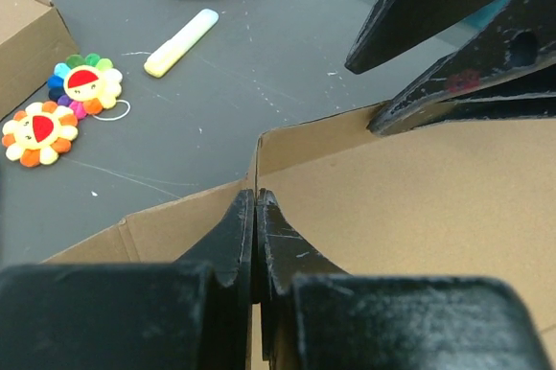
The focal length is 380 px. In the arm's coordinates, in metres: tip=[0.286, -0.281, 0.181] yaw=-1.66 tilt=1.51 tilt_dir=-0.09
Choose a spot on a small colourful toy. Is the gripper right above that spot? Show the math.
Small colourful toy: pixel (39, 132)
Going straight down, the gripper lands at: (257, 306)
Gap right in the picture: about -0.200 m
Gap up in the picture: about 0.141 m
Picture right, in the arm's axes = (cos(yaw), sin(yaw)) = (cos(-1.66), sin(-1.66)) = (-0.089, -0.996)
Picture up, in the arm's axes = (-sin(yaw), cos(yaw)) = (0.996, -0.089)
Move = gap right * picture right + gap up * picture up = -0.200 * (-0.089, -0.996) + 0.141 * (0.996, -0.089) = (0.158, 0.187) m
New position = tip + move = (0.286, -0.281) + (0.158, 0.187) = (0.444, -0.094) m
Length of the move = sqrt(0.158^2 + 0.187^2) = 0.245 m
Lined up (within 0.02 m)? 0.245 >= 0.02, so no
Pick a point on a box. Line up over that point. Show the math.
Box: pixel (5, 34)
Going straight down, the gripper lands at: (257, 306)
Gap right in the picture: about -0.241 m
Gap up in the picture: about 0.223 m
Picture right, in the arm's axes = (cos(yaw), sin(yaw)) = (cos(-1.66), sin(-1.66)) = (-0.089, -0.996)
Picture up, in the arm's axes = (-sin(yaw), cos(yaw)) = (0.996, -0.089)
Move = gap right * picture right + gap up * picture up = -0.241 * (-0.089, -0.996) + 0.223 * (0.996, -0.089) = (0.244, 0.220) m
New position = tip + move = (0.286, -0.281) + (0.244, 0.220) = (0.530, -0.061) m
Length of the move = sqrt(0.244^2 + 0.220^2) = 0.329 m
Lined up before moving (within 0.02 m)? 0.329 >= 0.02, so no
